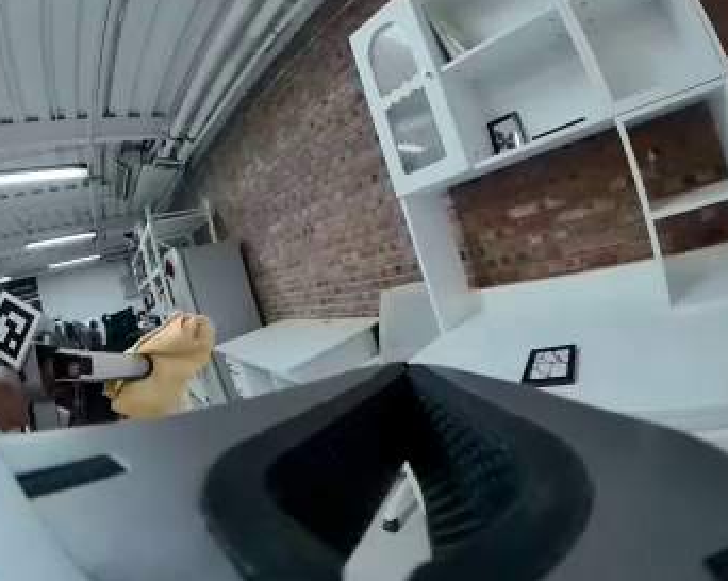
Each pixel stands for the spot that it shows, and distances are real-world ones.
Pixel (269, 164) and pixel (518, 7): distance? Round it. 190 centimetres
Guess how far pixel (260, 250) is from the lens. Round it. 257 centimetres
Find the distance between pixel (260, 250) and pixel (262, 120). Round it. 101 centimetres
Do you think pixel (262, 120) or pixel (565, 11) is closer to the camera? Pixel (565, 11)
